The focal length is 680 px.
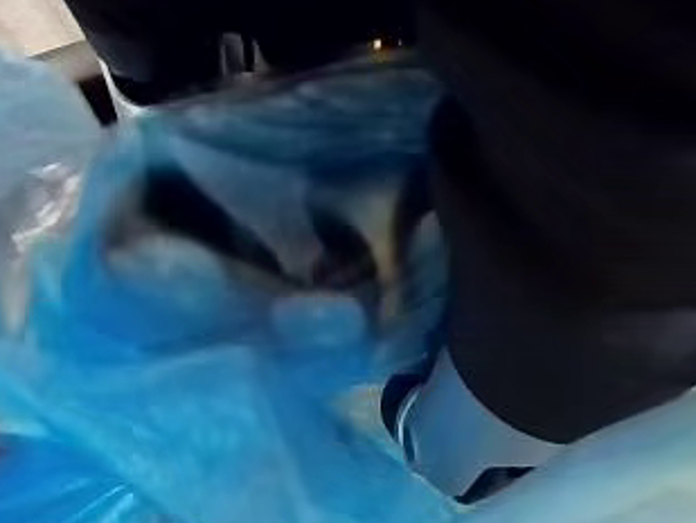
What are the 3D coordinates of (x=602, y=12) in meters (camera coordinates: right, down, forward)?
(0.027, -0.026, 0.073)

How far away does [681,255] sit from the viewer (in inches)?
2.74

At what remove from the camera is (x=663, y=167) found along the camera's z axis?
67 mm

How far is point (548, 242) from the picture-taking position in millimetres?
85

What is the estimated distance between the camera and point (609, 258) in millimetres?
77

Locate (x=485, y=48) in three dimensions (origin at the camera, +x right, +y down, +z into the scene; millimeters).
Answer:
(15, -23, 75)

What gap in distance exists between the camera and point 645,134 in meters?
0.069

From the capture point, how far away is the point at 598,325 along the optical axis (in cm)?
7.9

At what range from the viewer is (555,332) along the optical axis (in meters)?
0.085

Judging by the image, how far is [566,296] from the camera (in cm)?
8.4

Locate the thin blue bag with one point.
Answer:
(7, 355)
